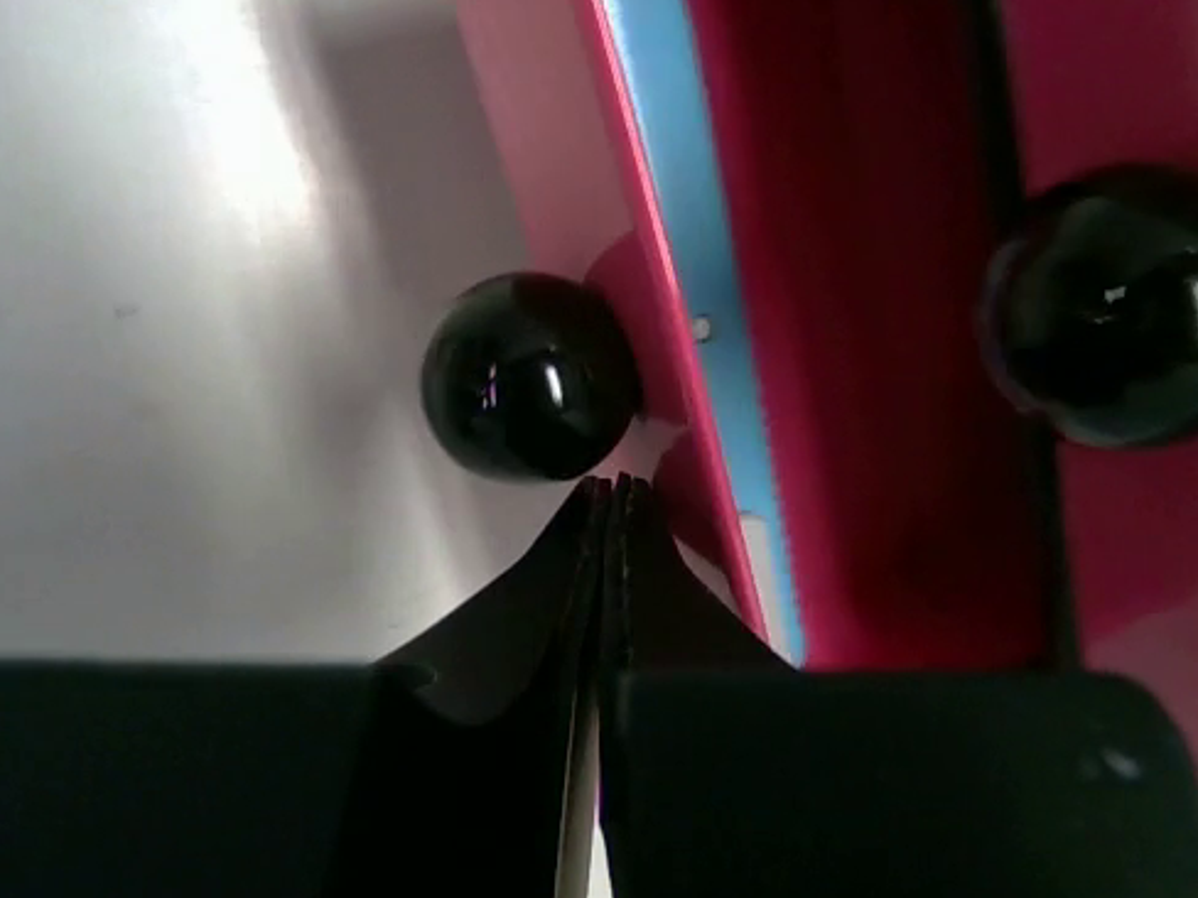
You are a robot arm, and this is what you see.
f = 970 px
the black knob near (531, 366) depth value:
12.5cm.
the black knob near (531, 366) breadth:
2.9cm.
